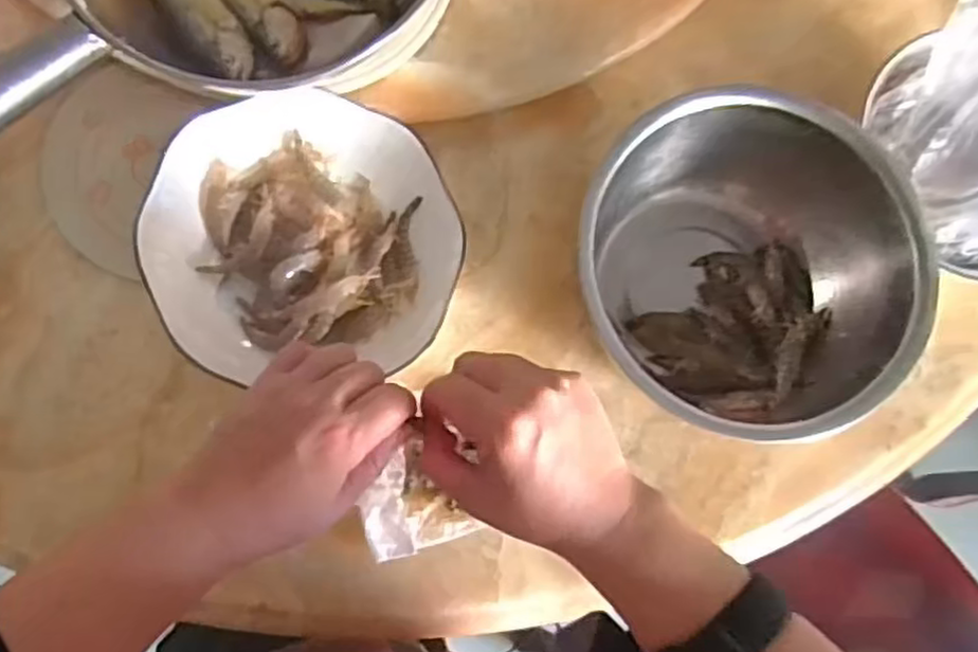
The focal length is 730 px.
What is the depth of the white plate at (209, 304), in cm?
46.4
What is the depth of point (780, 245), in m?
0.422
